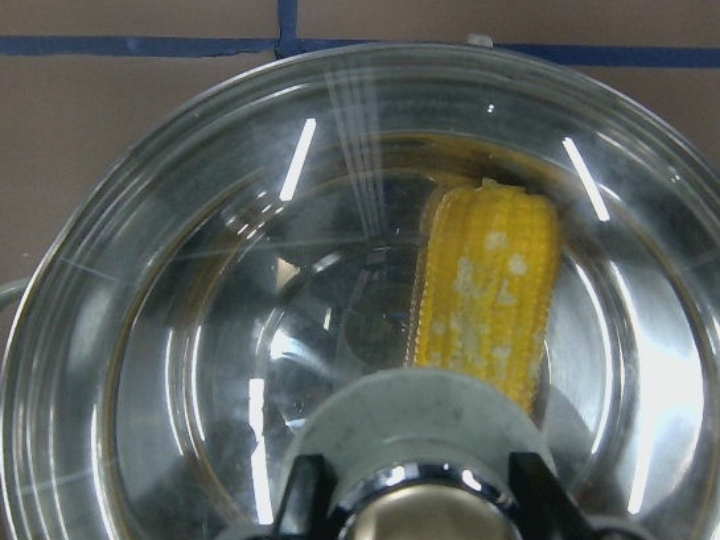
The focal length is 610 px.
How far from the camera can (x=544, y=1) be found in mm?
302

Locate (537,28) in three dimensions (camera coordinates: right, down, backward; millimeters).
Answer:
(89, -122, -303)

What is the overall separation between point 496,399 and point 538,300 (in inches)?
3.44

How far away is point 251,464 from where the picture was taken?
0.837 feet

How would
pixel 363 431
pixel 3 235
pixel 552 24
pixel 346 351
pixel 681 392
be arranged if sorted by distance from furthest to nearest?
pixel 3 235
pixel 552 24
pixel 346 351
pixel 681 392
pixel 363 431

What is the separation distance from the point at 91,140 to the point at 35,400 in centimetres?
17.5

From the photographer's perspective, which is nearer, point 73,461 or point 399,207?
point 73,461

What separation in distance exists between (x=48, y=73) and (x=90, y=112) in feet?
0.10

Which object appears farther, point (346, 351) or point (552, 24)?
point (552, 24)

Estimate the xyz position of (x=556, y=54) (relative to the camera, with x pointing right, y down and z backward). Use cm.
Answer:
(10.0, -10.9, -30.5)

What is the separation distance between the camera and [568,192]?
0.20 metres

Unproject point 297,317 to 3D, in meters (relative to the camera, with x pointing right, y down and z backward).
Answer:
(-0.027, 0.021, -0.271)

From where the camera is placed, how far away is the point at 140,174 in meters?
0.18

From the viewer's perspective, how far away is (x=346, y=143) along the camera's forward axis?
0.655 ft

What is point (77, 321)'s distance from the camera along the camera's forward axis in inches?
7.36

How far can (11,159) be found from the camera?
0.32m

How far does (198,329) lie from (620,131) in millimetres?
164

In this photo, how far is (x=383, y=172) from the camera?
21.8 centimetres

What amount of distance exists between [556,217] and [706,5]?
0.17m

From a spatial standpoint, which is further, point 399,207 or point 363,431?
point 399,207

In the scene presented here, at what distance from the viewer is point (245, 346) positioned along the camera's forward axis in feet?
0.84

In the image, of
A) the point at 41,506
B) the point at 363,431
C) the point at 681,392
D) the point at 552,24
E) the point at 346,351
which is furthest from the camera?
the point at 552,24

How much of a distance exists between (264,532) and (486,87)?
134mm
